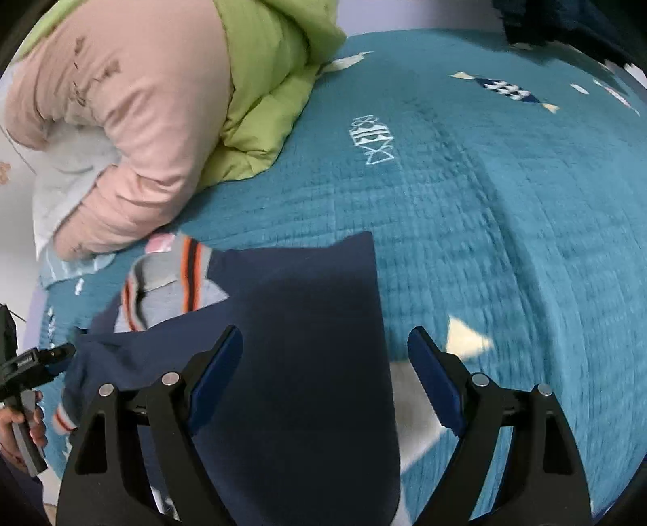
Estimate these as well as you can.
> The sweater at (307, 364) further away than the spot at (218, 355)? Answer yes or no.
yes
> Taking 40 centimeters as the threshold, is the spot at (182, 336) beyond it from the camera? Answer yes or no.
no
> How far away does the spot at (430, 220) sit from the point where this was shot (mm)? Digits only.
170
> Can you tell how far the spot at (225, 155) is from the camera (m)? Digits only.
0.263
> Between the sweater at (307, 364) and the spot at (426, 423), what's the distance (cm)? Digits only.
8.0
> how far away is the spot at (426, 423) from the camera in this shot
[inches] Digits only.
4.4
